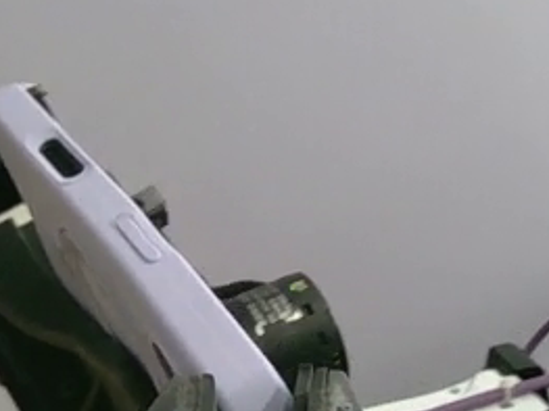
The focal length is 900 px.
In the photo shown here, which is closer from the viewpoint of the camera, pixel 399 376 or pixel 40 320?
pixel 40 320

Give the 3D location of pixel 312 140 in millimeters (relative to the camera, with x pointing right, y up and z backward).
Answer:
(33, 55, -769)

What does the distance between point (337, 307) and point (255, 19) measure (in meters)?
0.255

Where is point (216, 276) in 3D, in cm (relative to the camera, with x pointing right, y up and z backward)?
(-5.0, -6.1, -77.5)

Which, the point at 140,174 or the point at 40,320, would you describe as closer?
the point at 40,320

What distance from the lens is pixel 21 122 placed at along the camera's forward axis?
0.202 metres

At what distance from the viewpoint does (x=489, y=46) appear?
768 mm

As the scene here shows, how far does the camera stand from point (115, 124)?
76.3cm

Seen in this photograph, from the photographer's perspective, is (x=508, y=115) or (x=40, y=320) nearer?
(x=40, y=320)

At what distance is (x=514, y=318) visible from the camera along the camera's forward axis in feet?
2.587

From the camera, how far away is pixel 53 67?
75.7 centimetres

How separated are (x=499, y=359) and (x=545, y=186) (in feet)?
0.924

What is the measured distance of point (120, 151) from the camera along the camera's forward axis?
0.764m

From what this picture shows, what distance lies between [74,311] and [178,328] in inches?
4.56

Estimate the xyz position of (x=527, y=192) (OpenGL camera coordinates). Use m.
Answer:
(0.222, 0.011, -0.780)

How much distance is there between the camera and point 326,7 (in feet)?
2.495

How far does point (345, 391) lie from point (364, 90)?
651mm

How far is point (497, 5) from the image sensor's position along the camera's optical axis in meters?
0.765

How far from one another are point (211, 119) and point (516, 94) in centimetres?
26.3

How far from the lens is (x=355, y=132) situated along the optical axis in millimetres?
770

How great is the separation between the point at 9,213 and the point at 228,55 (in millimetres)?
457
